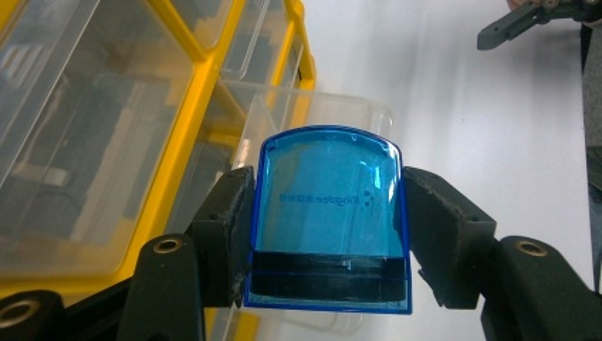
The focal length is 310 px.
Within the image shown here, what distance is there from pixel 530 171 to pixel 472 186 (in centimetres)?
6.3

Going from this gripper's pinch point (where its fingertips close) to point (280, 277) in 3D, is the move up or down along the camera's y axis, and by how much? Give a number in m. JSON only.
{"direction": "down", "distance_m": 0.020}

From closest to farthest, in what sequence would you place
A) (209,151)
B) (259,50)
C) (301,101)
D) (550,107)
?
(301,101)
(259,50)
(209,151)
(550,107)

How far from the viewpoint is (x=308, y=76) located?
38.0 cm

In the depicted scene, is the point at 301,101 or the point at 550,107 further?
the point at 550,107

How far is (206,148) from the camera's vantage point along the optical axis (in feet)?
0.862

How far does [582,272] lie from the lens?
0.293 metres

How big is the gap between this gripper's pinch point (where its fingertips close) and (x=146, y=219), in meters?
0.091

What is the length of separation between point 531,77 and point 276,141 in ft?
1.304

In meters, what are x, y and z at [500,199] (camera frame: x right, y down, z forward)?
(0.211, 0.031, 0.325)

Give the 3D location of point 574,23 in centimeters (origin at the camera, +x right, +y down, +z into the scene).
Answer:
(32.9, -17.8, 37.0)

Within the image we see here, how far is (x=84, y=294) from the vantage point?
117 mm

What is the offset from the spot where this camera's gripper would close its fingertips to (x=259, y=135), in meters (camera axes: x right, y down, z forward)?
(-0.035, -0.028, 0.071)

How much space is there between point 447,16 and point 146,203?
1.407ft

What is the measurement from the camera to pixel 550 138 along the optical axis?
0.335m

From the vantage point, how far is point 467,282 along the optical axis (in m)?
0.072

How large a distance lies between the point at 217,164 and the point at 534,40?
15.80 inches

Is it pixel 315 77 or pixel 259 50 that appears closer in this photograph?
pixel 259 50

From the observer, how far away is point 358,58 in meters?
0.407

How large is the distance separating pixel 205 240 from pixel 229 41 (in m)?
0.149

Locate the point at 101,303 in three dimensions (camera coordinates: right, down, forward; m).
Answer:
(-0.041, 0.027, 0.062)

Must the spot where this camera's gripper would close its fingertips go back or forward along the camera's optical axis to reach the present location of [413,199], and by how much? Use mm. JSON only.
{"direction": "back", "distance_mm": 25}

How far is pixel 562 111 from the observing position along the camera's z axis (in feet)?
1.118

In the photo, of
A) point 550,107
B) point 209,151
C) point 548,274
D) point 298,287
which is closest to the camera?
point 548,274

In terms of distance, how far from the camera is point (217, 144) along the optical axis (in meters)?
0.261

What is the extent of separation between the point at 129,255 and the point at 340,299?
0.360 feet

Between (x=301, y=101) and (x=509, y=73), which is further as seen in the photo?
(x=509, y=73)
